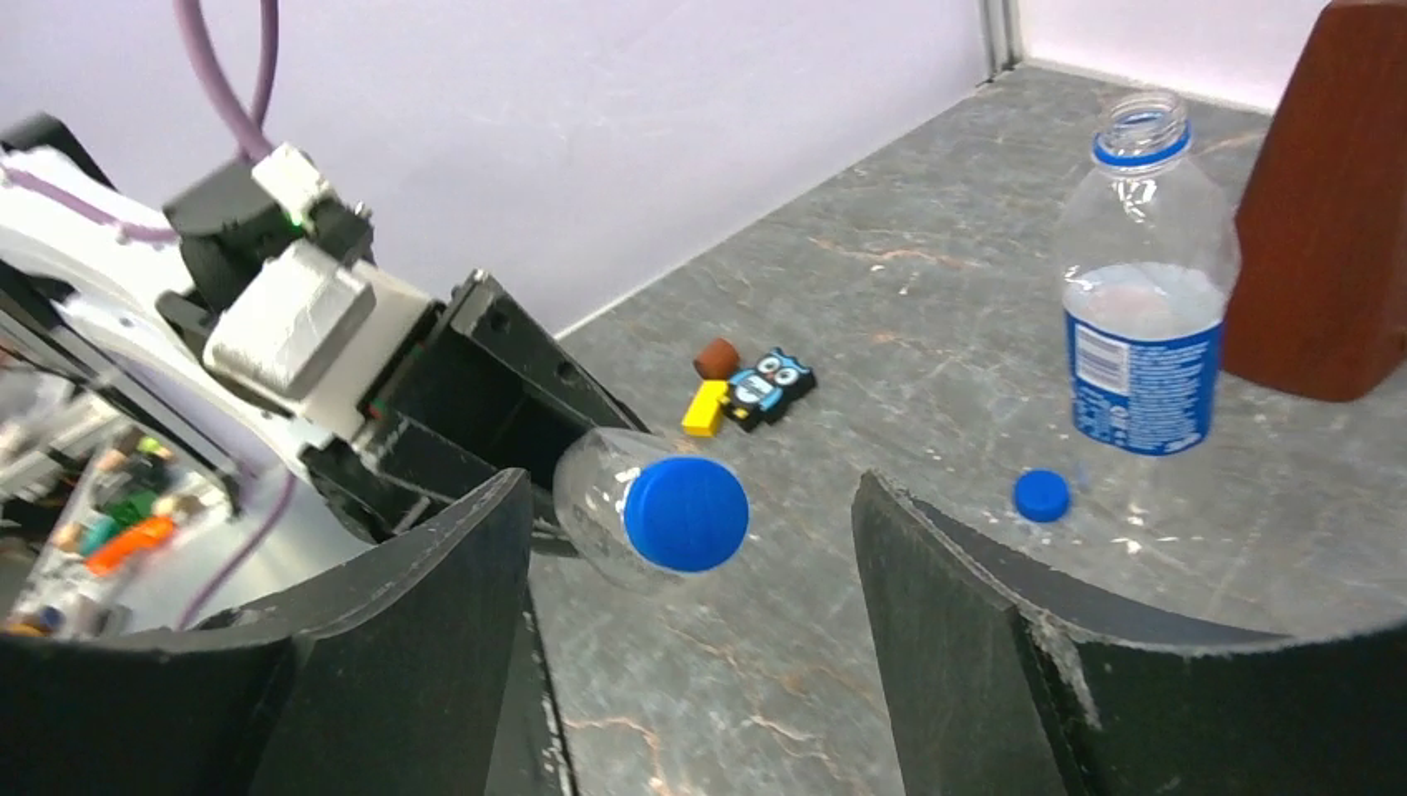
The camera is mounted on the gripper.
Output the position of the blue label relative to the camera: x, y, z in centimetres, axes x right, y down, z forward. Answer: (19.4, -0.9, 31.3)
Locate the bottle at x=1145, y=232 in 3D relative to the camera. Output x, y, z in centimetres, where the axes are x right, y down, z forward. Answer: (17.0, -6.4, 27.1)
